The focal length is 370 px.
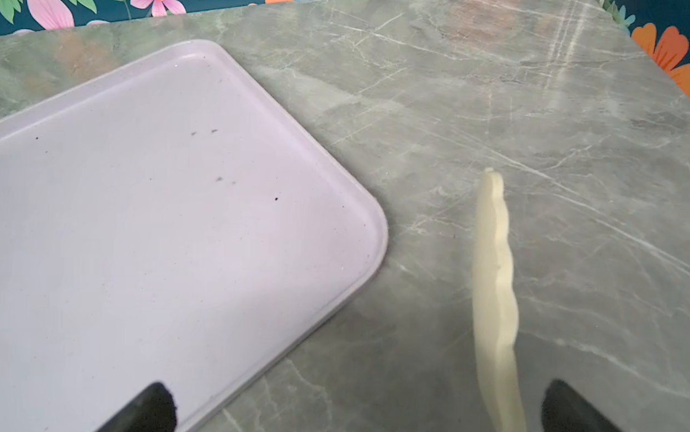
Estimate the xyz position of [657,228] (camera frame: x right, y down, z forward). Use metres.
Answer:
(0.165, 0.006, 0.192)

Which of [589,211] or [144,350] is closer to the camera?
[144,350]

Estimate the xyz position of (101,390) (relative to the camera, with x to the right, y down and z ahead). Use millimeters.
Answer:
(-108, 72, 173)

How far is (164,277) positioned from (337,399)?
0.108m

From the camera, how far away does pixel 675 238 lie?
18.9 centimetres

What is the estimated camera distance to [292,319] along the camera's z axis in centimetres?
18.3

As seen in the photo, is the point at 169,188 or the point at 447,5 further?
the point at 447,5

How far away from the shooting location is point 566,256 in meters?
0.189

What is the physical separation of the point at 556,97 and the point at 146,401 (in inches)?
11.12

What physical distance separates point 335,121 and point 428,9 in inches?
6.32

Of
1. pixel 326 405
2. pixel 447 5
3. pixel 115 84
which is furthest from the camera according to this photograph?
pixel 447 5

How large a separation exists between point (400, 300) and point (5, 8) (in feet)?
1.696

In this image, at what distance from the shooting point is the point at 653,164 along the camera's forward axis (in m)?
0.216

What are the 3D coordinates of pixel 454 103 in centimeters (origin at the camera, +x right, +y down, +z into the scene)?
(8.0, -7.7, 26.2)

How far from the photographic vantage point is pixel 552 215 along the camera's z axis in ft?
0.667

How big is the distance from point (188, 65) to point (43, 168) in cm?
12.9

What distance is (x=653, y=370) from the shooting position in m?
0.158

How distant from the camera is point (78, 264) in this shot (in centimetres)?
21.1

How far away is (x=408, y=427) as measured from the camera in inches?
6.15

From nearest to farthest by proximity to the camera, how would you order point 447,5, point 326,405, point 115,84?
1. point 326,405
2. point 115,84
3. point 447,5

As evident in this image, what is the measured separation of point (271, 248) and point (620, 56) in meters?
0.289

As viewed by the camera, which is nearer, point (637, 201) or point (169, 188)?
point (637, 201)

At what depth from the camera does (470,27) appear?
12.31 inches
